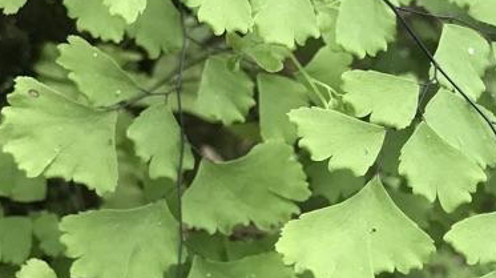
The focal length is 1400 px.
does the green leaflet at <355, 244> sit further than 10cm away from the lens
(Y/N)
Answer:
Y
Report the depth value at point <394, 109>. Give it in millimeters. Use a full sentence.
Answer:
Point <394, 109> appears at a camera distance of 182mm.
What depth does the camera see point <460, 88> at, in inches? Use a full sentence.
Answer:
Point <460, 88> appears at a camera distance of 7.4in.
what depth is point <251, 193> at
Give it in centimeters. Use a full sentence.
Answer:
From the lens, point <251, 193> is about 19.7cm away.
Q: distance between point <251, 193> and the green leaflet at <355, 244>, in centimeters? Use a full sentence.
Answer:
Between point <251, 193> and the green leaflet at <355, 244>, the distance is 2.4cm.
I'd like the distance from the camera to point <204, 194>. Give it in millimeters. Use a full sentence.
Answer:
The estimated depth of point <204, 194> from the camera is 198mm.
